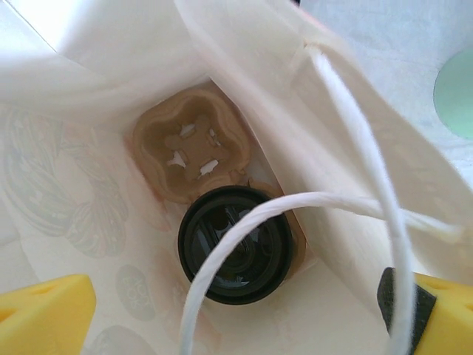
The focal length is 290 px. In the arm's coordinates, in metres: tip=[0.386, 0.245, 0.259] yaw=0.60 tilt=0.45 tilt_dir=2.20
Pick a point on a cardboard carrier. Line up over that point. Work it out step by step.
Cardboard carrier: at (188, 148)
Where the gripper would land: (240, 209)
Gap right in the image ≈ -0.054 m
Gap up in the image ≈ 0.066 m
Image right, in the arm's axes = (cos(yaw), sin(yaw)) = (cos(0.60), sin(0.60)) = (0.825, 0.565)
Image up, in the arm's axes = (-sin(yaw), cos(yaw)) = (-0.565, 0.825)
Move = gap right × image right + gap up × image up = -0.054 × (0.825, 0.565) + 0.066 × (-0.565, 0.825) = (-0.082, 0.024) m
Target = tip + move = (0.386, 0.245) + (-0.082, 0.024) = (0.304, 0.269) m
Distance to move = √((-0.082)² + 0.024²) = 0.085 m
Lined up already (within 0.02 m)? 0.085 ≥ 0.02, so no
